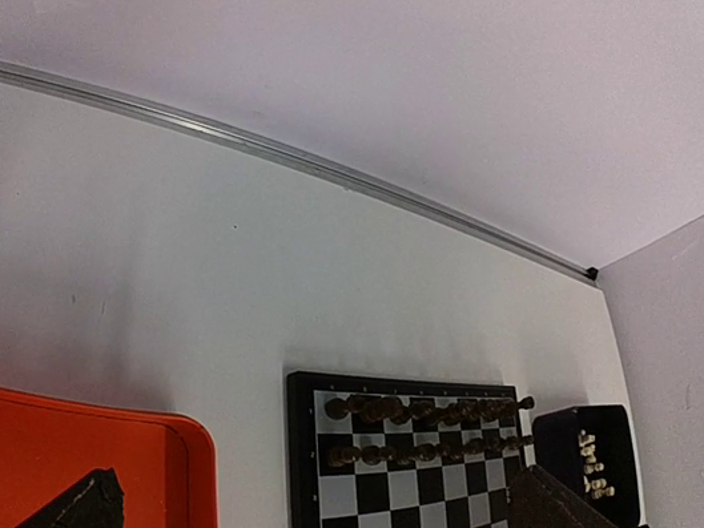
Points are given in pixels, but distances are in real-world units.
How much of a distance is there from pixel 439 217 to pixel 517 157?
0.409 feet

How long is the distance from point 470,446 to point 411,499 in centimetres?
7.3

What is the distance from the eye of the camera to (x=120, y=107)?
14.14 inches

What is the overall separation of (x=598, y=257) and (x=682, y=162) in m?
0.30

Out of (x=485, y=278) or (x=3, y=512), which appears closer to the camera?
(x=3, y=512)

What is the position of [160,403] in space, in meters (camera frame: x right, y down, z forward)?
(-0.123, 0.091, 0.266)

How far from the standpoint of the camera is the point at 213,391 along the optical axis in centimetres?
29.3

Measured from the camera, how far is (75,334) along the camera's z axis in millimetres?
250

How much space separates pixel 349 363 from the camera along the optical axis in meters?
0.37

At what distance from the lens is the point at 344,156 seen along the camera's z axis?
0.49 metres

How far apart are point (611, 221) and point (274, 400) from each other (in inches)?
25.19

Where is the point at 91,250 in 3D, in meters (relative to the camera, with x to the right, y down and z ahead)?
(-0.181, -0.010, 0.279)

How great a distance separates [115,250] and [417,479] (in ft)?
0.97

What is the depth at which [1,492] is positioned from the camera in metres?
0.18

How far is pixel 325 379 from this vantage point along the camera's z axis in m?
0.34

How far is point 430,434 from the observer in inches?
14.74

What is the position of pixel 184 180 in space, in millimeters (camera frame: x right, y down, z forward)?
(-138, -70, 352)

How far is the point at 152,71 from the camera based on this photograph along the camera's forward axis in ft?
1.15

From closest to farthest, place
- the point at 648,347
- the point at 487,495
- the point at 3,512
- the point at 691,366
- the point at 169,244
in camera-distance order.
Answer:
the point at 3,512 < the point at 169,244 < the point at 487,495 < the point at 691,366 < the point at 648,347

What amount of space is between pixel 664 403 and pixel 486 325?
1.602 feet

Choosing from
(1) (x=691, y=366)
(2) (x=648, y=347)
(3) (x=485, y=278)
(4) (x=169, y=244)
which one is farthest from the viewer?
(2) (x=648, y=347)

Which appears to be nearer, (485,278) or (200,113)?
(200,113)

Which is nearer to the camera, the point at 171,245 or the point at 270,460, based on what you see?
the point at 270,460
